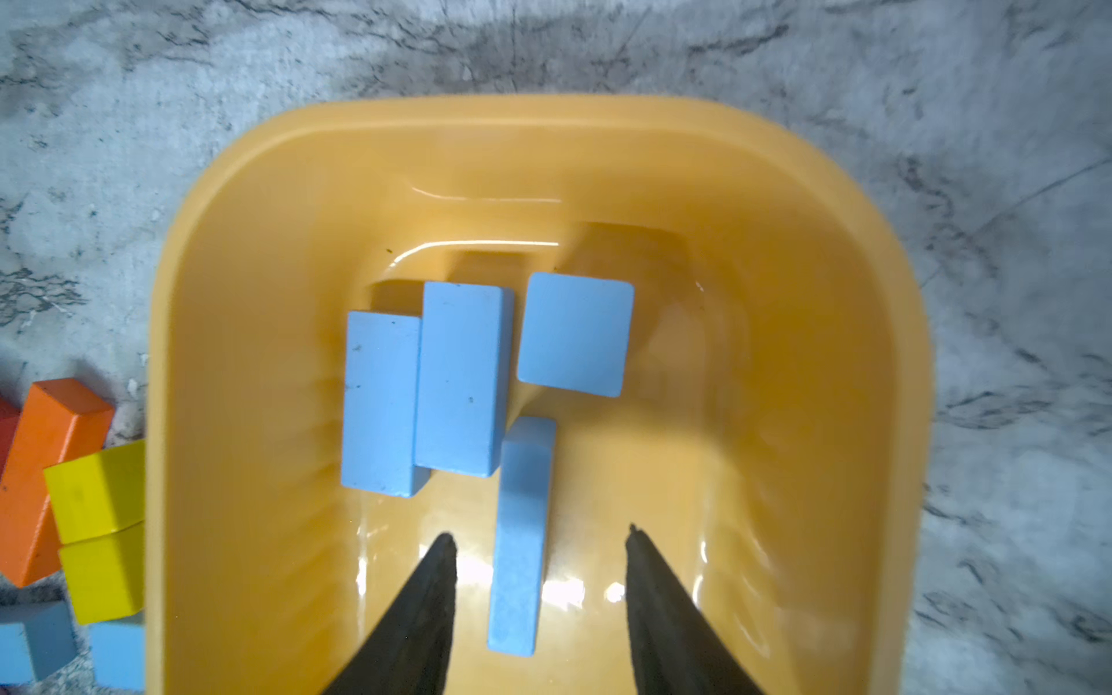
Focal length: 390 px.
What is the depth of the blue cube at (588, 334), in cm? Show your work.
True span ≈ 3.0 cm
Opposite edges: (522, 326), (628, 340)
Span in pixels = √((628 − 522)² + (340 − 326)²) = 107 px
Depth = focal length × true span ÷ span in pixels = 390 × 3.0 ÷ 107 = 10.9 cm
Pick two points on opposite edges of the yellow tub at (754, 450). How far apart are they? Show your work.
True span ≈ 16.6 cm
Opposite edges: (150, 395), (931, 395)
Span in pixels = 931 − 150 = 781 px
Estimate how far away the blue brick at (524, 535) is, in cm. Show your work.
True span ≈ 1.5 cm
Opposite edges: (495, 533), (545, 538)
Span in pixels = √((545 − 495)² + (538 − 533)²) = 50 px
Depth = focal length × true span ÷ span in pixels = 390 × 1.5 ÷ 50 = 11.7 cm
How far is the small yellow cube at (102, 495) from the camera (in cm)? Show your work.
True span ≈ 2.9 cm
Opposite edges: (92, 454), (112, 531)
Span in pixels = √((112 − 92)² + (531 − 454)²) = 80 px
Depth = focal length × true span ÷ span in pixels = 390 × 2.9 ÷ 80 = 14.1 cm
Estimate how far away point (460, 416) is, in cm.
13.0
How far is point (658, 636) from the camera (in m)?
0.072
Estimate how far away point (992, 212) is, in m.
0.118
